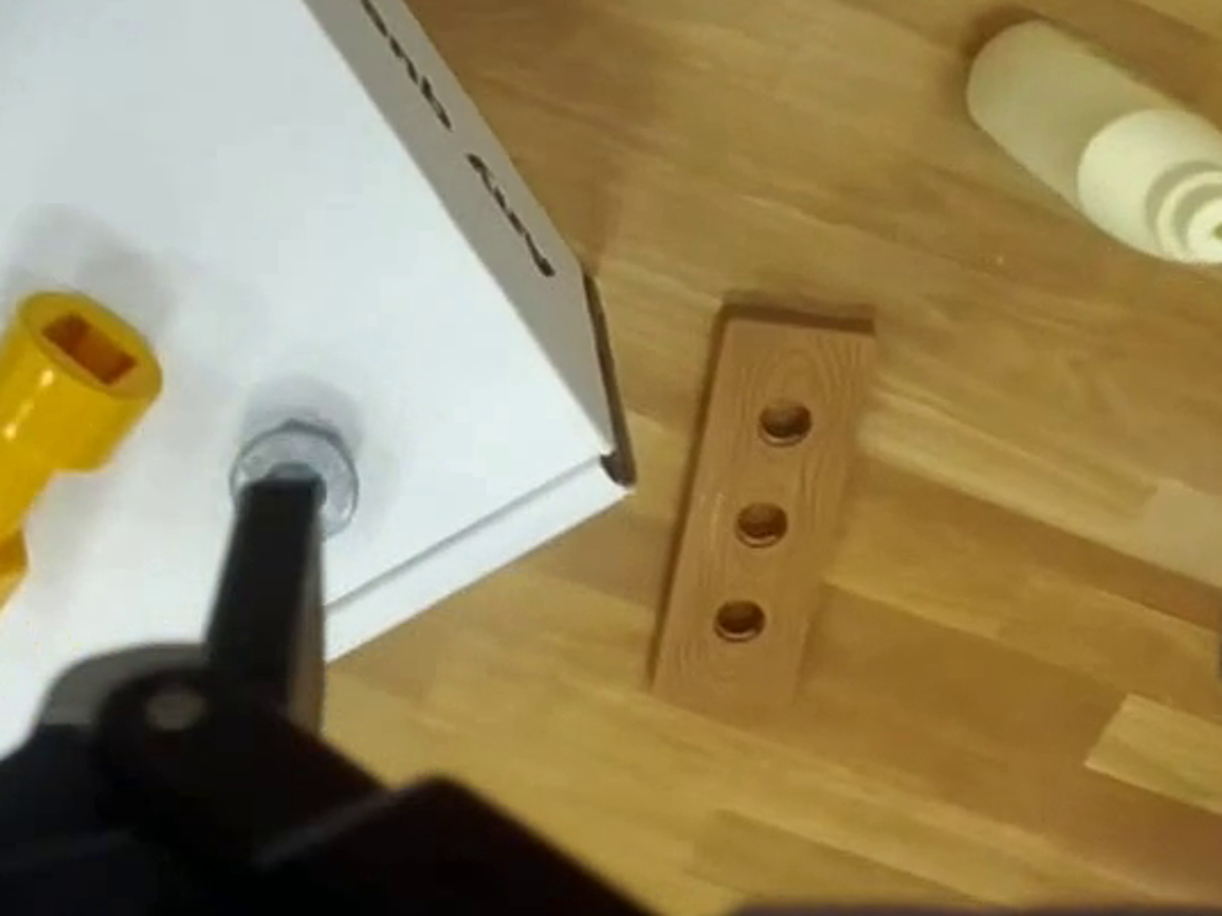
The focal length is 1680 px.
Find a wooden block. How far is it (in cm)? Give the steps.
Pixel: (773, 426)
Opposite edges: (689, 496), (839, 525)
Apparent size = √((839 − 689)² + (525 − 496)²) = 153 px
Physical size ≈ 4.1 cm
Depth = focal length × physical size / apparent size = 1680 × 4.1 / 153 = 45.0 cm
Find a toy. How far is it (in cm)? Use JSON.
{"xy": [71, 380], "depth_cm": 29.0}
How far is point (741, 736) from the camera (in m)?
0.486
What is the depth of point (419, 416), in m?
0.323
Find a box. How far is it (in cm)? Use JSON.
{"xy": [81, 83], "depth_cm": 29.8}
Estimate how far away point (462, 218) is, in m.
0.318
